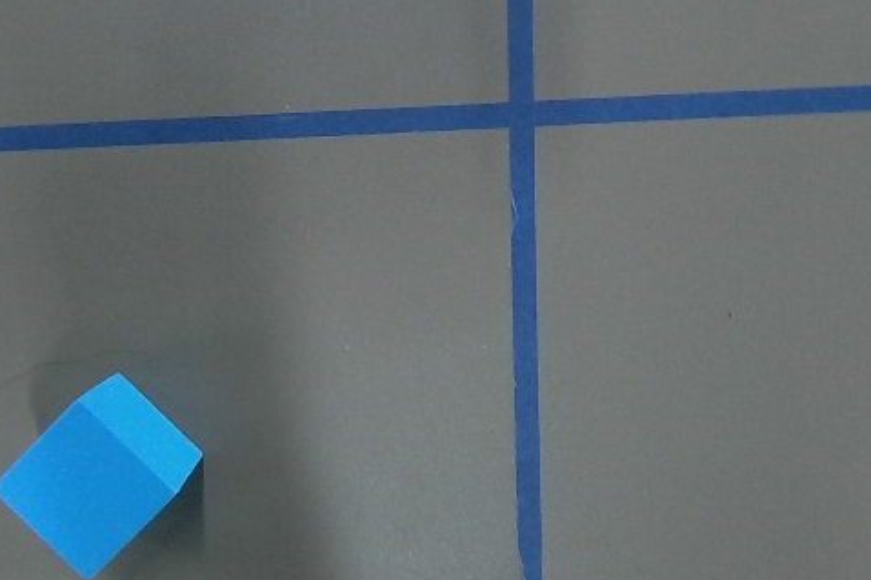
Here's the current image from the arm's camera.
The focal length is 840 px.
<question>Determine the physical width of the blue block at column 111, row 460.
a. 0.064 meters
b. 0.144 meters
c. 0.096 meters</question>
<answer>a</answer>
